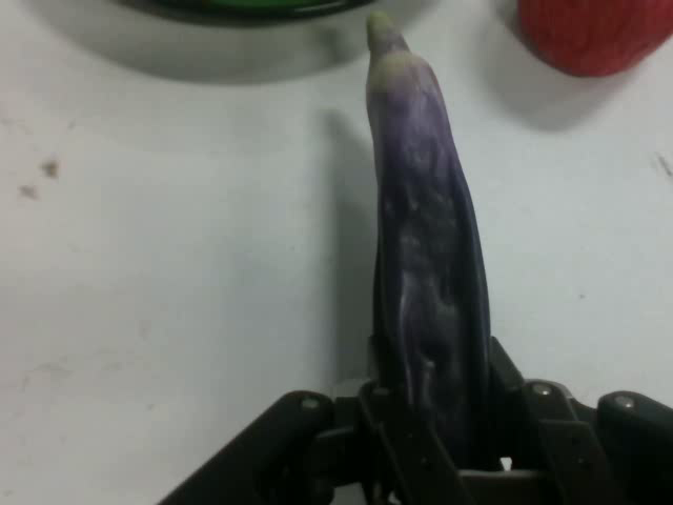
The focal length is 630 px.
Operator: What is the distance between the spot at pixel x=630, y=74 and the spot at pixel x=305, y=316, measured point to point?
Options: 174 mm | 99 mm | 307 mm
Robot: 174 mm
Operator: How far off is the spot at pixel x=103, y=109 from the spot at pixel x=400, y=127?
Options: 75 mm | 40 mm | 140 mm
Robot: 140 mm
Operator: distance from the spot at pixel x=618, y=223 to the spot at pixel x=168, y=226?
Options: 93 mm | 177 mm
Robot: 177 mm
